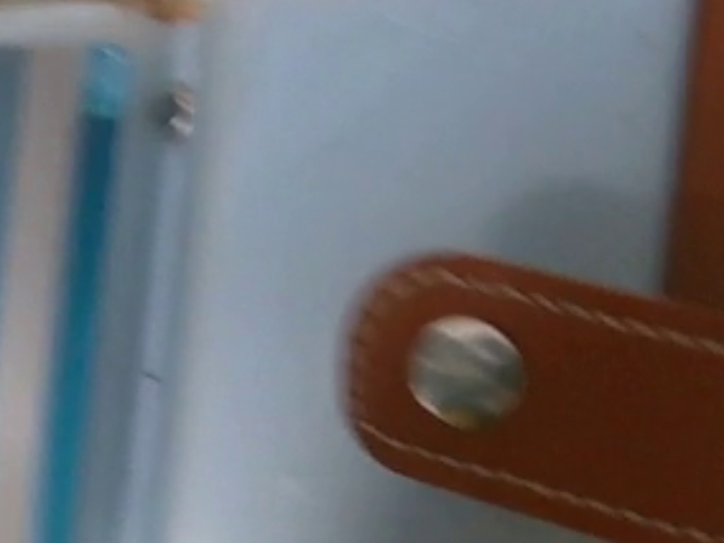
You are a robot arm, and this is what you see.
Input: Say the depth of the open card holder @ x=299, y=342.
a: 0.610 meters
b: 0.206 meters
c: 0.120 meters
d: 0.354 meters
Output: c: 0.120 meters
Input: How far off is the spot at x=674, y=98 from whoever took this picture?
a: 0.108 meters
b: 0.234 meters
Output: a: 0.108 meters
Input: Along the viewing direction, how far away is the spot at x=286, y=281?
a: 0.195 meters
b: 0.315 meters
c: 0.075 meters
d: 0.121 meters
Output: d: 0.121 meters
Input: Check: the spot at x=108, y=248 nearer than 0.3 meters to camera?
a: Yes
b: No
Output: a: Yes
